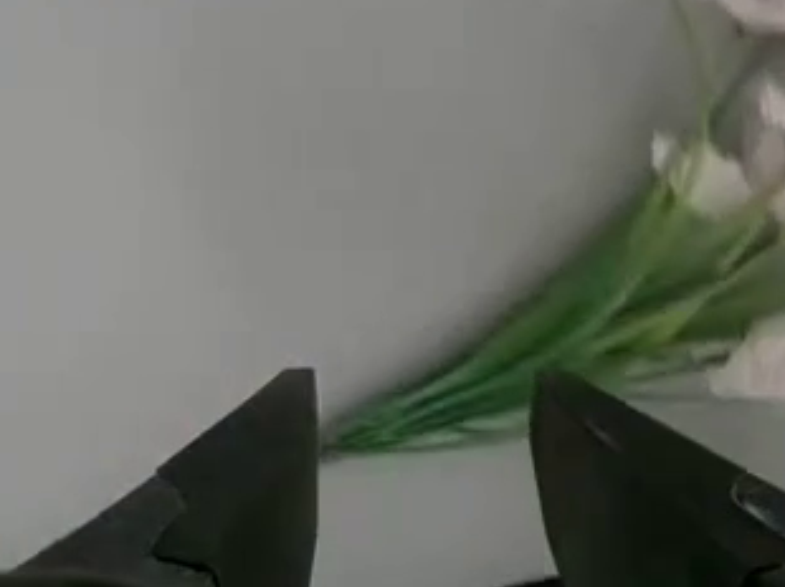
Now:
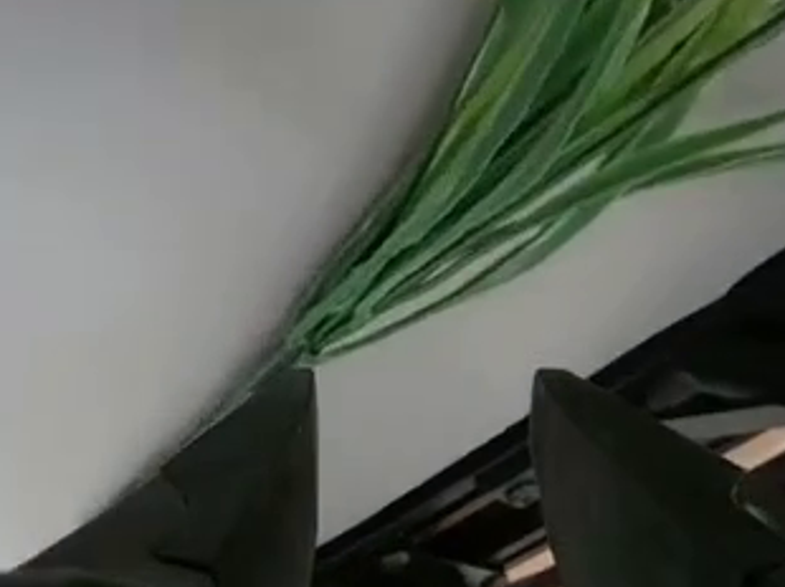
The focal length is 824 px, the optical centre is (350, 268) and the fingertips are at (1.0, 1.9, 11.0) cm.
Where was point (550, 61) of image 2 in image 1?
[552, 322]
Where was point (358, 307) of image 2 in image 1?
[384, 428]
